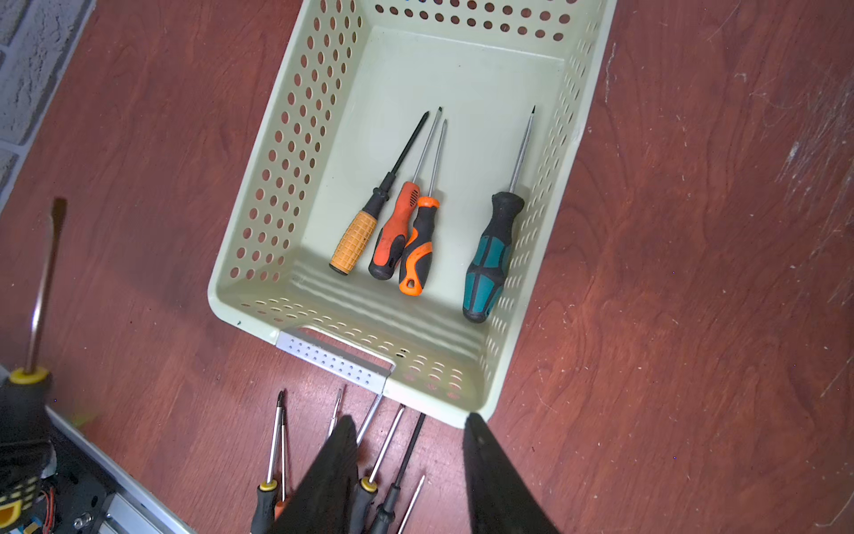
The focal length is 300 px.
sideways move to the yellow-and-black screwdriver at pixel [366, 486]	35 mm to the left.
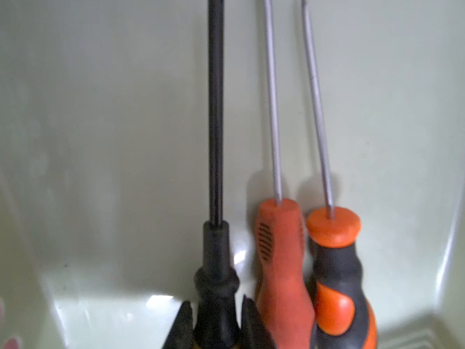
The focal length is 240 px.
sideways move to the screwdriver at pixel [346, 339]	51 mm to the right.
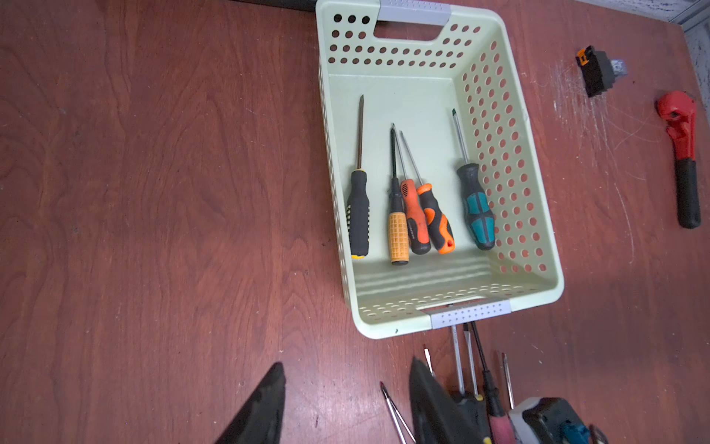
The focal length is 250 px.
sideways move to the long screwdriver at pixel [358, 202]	13 mm to the right.
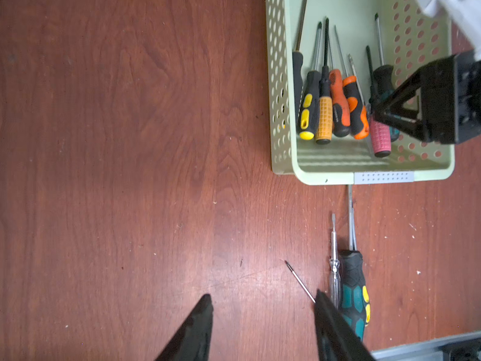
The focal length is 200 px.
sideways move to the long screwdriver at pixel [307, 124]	54 mm to the right.
